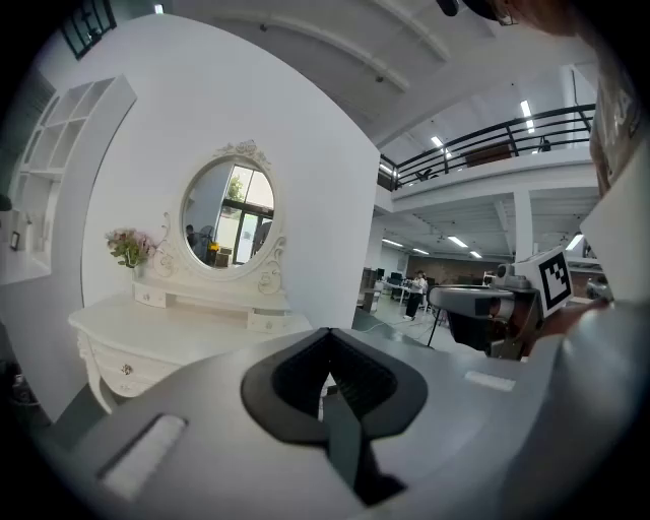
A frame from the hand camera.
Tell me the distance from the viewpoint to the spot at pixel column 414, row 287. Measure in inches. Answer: About 205.0in from the camera.
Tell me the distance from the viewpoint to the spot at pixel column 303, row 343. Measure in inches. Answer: About 3.2in from the camera.
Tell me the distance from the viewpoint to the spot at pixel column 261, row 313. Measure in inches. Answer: About 24.1in from the camera.
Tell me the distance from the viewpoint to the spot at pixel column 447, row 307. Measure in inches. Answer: About 6.1in from the camera.
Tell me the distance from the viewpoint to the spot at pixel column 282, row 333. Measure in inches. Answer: About 23.0in from the camera.
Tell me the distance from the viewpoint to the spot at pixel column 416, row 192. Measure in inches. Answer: About 106.7in from the camera.
